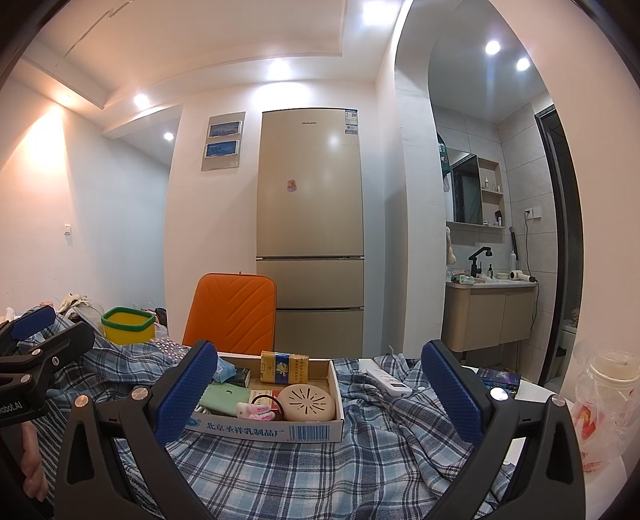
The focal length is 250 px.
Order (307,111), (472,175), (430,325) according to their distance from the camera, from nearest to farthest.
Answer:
(307,111) < (430,325) < (472,175)

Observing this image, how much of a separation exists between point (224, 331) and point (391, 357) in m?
0.527

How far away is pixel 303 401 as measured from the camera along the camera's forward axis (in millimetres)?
304

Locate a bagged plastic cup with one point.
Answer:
(608, 400)

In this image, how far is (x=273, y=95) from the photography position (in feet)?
5.248

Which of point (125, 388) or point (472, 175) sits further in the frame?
point (472, 175)

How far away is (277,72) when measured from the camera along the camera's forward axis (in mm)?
1484

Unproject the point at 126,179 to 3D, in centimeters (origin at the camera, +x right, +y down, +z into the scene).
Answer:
(-246.6, -114.6, 224.7)

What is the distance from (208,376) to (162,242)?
377.4 centimetres

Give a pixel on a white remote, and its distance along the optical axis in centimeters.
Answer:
(388,381), 36.5 centimeters

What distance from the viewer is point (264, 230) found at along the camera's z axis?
1.147 meters

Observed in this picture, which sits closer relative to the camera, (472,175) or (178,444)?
(178,444)

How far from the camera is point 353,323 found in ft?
3.830

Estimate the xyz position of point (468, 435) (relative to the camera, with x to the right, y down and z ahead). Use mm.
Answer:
(49, 55, 56)

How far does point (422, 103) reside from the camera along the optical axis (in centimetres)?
118.1

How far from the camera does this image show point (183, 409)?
0.233 ft

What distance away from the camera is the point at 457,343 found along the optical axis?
1266 millimetres

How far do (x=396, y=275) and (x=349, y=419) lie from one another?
1210 millimetres

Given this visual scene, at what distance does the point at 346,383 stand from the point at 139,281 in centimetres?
332.0
